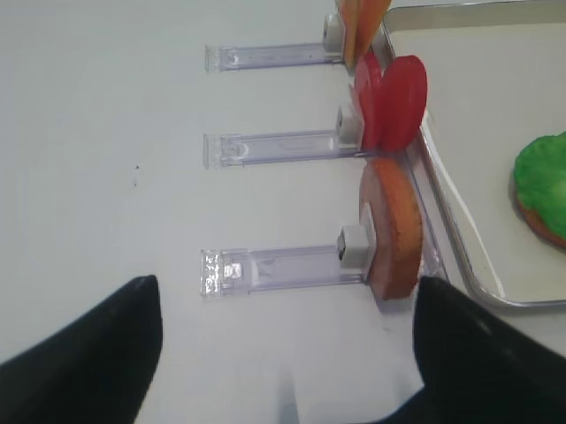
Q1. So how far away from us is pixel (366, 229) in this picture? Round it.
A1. 12 in

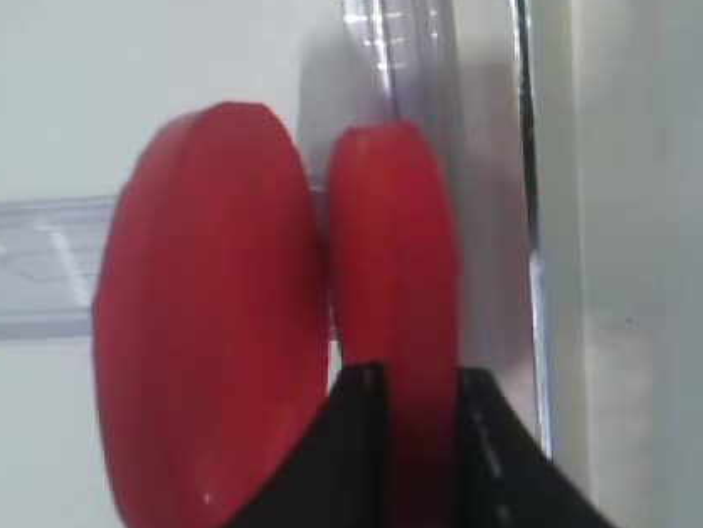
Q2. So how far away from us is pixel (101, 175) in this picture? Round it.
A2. 7 in

